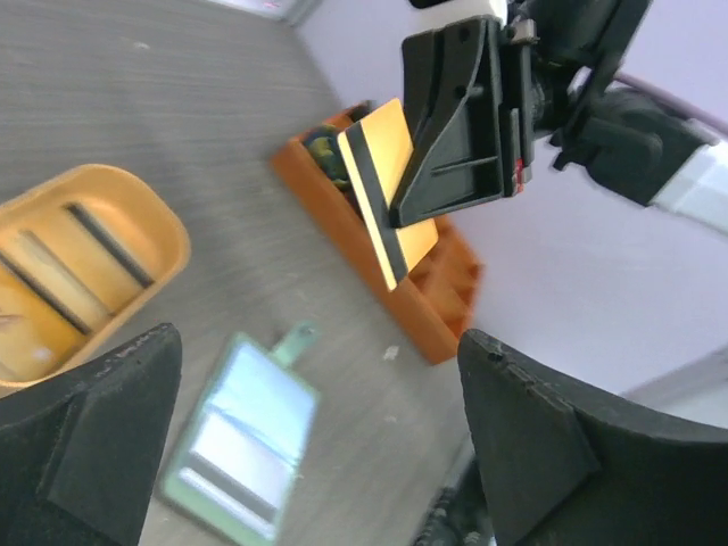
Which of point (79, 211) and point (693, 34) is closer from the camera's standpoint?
point (79, 211)

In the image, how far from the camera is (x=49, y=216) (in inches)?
13.32

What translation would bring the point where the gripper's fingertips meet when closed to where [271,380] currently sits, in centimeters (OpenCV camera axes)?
(-6.9, 7.7, 28.4)

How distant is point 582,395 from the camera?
92mm

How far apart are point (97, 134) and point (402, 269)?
13.04 inches

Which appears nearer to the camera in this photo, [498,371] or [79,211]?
[498,371]

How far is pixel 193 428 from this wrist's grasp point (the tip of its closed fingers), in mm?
261

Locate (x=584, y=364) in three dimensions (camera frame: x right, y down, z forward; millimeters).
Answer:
(361, 151, 837)

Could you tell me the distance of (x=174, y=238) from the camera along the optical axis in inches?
15.54

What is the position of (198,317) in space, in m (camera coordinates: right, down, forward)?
(-0.144, 0.039, 0.416)

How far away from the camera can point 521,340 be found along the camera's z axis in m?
0.87

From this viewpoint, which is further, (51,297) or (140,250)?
(140,250)

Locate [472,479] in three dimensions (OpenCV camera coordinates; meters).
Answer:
(0.128, 0.245, 0.590)

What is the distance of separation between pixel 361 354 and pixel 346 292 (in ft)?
0.26

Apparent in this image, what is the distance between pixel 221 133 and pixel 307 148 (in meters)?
0.10

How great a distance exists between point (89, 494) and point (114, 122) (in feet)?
1.47

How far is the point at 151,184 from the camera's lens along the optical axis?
1.468ft

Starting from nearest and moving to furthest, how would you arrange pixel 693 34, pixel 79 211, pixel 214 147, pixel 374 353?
pixel 79 211, pixel 214 147, pixel 374 353, pixel 693 34

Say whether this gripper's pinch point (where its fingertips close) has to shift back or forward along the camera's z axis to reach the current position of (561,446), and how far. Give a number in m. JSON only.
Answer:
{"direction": "back", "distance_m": 0.063}

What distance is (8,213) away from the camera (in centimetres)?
30.1

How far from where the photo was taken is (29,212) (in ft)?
1.05

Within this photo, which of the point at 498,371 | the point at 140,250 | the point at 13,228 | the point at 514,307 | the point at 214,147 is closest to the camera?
the point at 498,371

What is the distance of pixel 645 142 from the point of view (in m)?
0.33

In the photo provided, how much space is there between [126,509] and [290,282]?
43.1 cm

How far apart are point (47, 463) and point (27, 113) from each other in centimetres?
41.7

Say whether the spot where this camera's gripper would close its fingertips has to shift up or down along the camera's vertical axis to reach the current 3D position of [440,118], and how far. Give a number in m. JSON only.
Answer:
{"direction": "up", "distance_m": 0.102}

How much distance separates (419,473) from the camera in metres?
0.54
